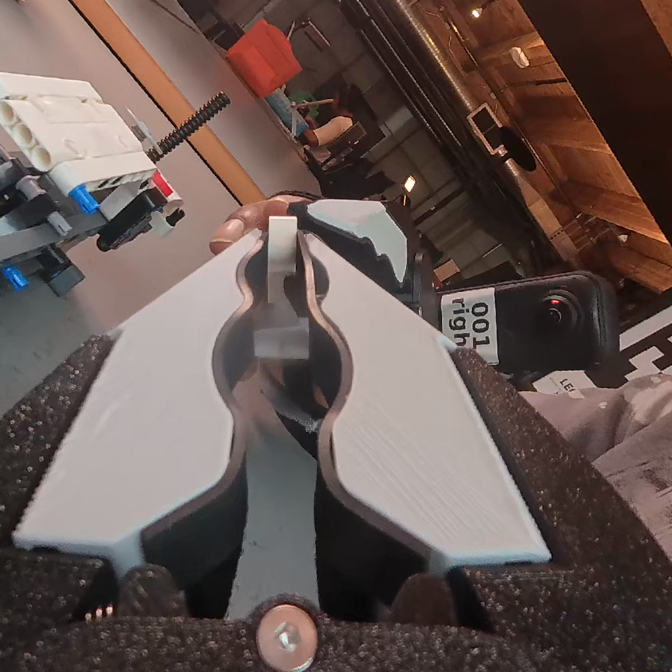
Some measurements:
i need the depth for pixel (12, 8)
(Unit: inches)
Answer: about 16.2in
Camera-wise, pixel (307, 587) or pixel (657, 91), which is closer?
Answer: pixel (307, 587)
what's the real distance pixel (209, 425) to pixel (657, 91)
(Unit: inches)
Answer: about 183.0in
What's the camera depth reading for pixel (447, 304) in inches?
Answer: about 11.6in
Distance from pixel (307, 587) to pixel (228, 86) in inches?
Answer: about 49.1in
